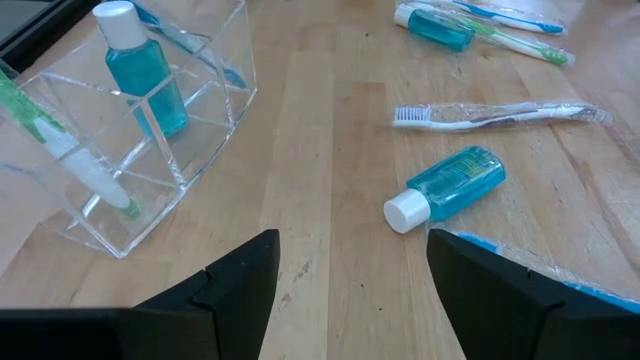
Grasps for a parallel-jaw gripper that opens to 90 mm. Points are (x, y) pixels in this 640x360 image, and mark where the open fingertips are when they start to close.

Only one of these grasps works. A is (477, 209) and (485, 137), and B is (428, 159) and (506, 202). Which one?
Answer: B

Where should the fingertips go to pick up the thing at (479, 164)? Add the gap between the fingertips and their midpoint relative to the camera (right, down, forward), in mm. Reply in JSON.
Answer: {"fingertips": [[413, 167], [473, 224]], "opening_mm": 57, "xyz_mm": [82, 8, 222]}

